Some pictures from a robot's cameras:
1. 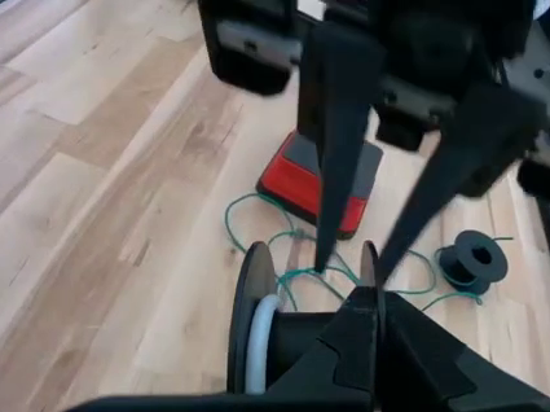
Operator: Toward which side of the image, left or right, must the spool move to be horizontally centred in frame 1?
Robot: Left.
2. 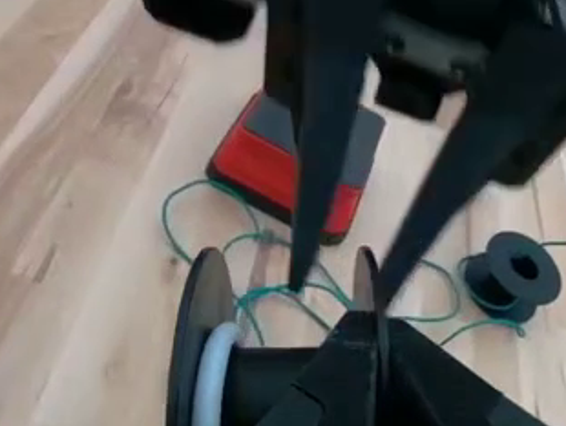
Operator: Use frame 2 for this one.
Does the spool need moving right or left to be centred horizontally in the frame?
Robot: Left.
